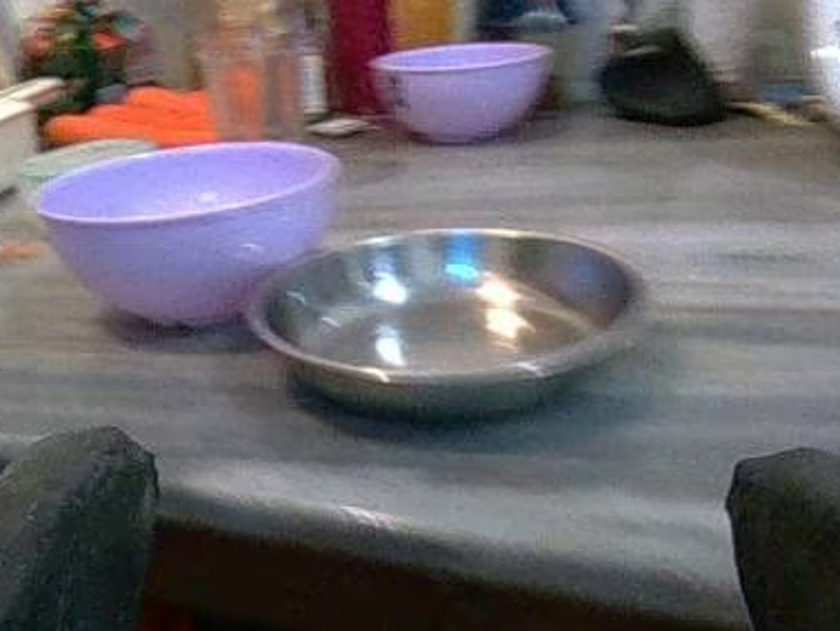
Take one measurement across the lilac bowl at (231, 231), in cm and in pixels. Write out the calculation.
Actual size ≈ 11.9 cm
Opposite edges: (55, 252), (329, 220)
Apparent size = √((329 - 55)² + (252 - 220)²) = 276 px
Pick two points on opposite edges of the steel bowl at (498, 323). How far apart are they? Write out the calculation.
Actual size ≈ 14.2 cm
Opposite edges: (247, 323), (643, 323)
Apparent size = 643 - 247 = 396 px
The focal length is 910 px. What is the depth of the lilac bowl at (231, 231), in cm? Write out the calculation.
Distance from the camera = focal length · actual size / apparent size = 910 · 11.9 / 276 = 39.2 cm
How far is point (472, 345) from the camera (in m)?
0.37
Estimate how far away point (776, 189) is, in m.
0.53
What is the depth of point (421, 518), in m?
0.27
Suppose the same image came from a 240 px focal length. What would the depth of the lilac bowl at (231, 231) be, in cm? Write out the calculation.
Distance from the camera = focal length · actual size / apparent size = 240 · 11.9 / 276 = 10.3 cm
